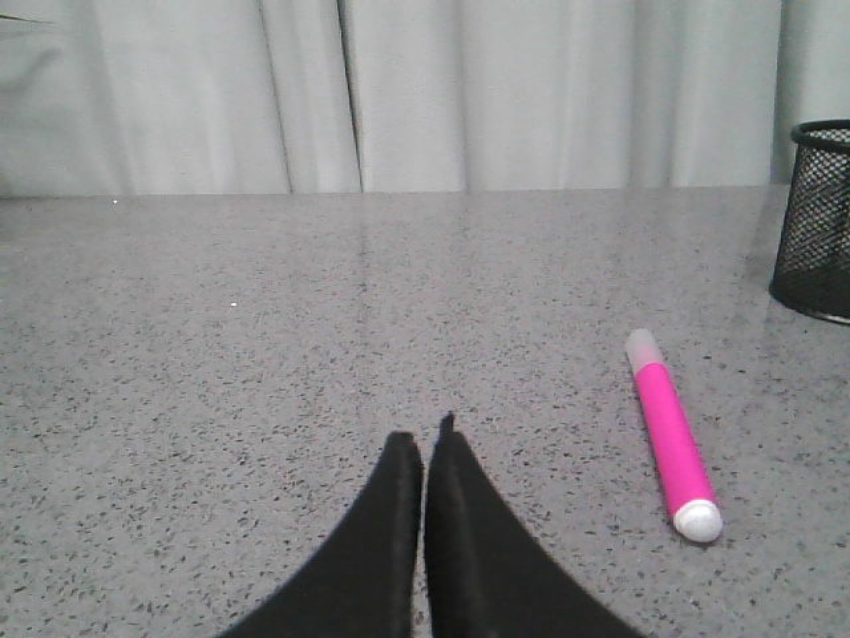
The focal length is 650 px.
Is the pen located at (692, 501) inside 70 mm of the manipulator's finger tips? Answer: no
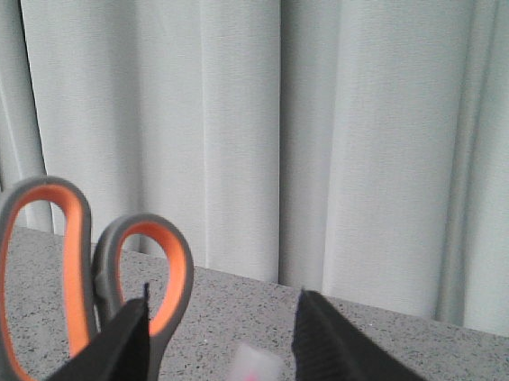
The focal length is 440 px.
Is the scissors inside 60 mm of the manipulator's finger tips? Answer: yes
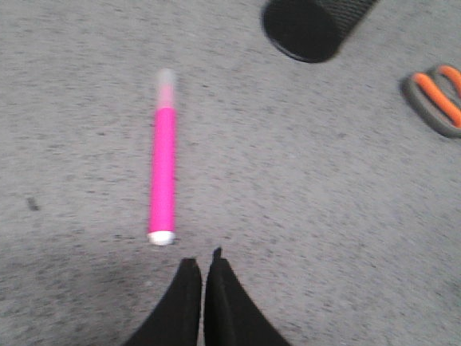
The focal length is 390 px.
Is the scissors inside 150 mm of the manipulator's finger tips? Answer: no
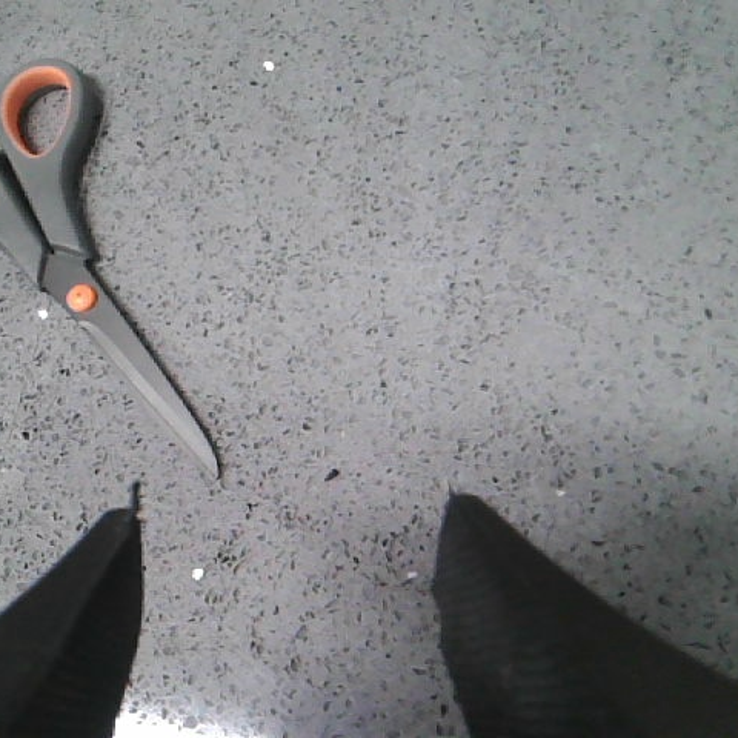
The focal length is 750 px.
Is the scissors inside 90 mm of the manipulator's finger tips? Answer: no
